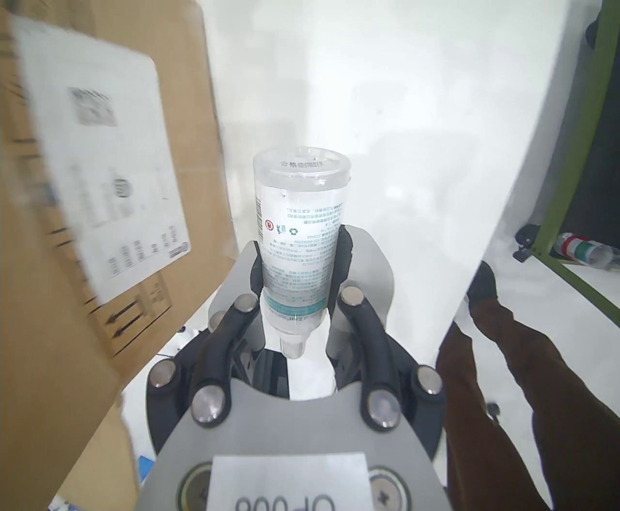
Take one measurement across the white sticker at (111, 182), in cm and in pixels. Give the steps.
True size ≈ 13.4 cm
Endpoints: (80, 34), (134, 285)
Size in the image = √((134 - 80)² + (285 - 34)²) = 257 px
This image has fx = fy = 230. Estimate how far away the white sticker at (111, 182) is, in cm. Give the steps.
Depth = focal length · true size / size in the image = 230 · 13.4 / 257 = 12.0 cm
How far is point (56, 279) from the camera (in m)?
0.100
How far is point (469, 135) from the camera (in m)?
0.163
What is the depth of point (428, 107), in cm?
16.3
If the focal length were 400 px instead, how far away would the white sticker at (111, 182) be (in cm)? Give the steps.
Depth = focal length · true size / size in the image = 400 · 13.4 / 257 = 20.9 cm
